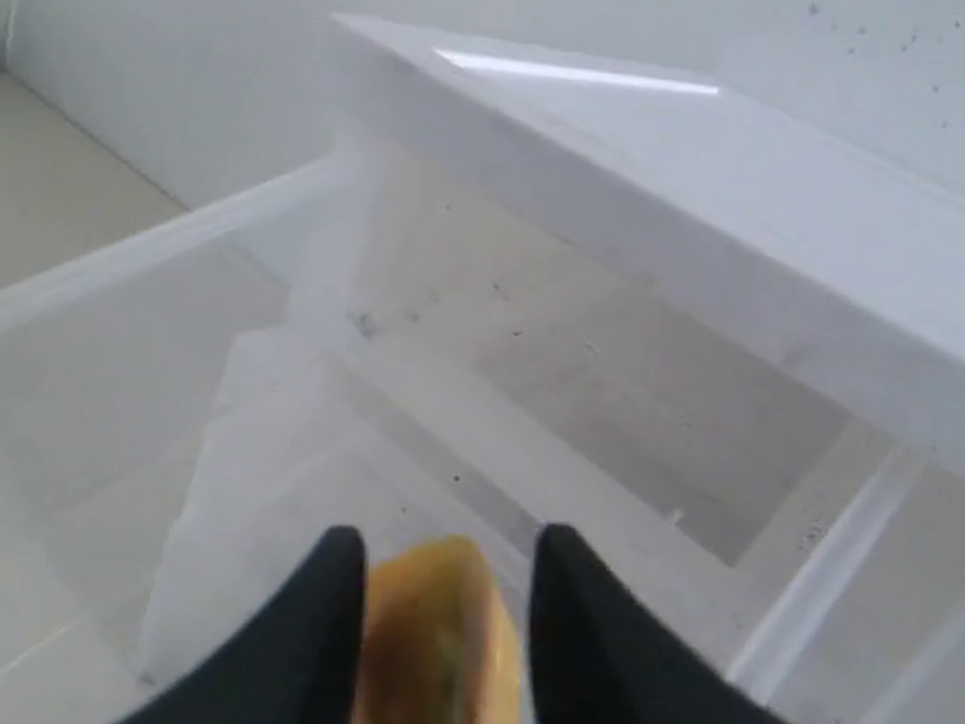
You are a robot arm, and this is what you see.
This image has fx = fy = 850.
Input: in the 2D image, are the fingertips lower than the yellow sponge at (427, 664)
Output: No.
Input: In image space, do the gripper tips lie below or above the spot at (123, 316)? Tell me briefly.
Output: The gripper tips appear below the spot at (123, 316) in the camera image.
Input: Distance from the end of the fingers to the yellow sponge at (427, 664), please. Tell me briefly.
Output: Around 14mm, I'd say.
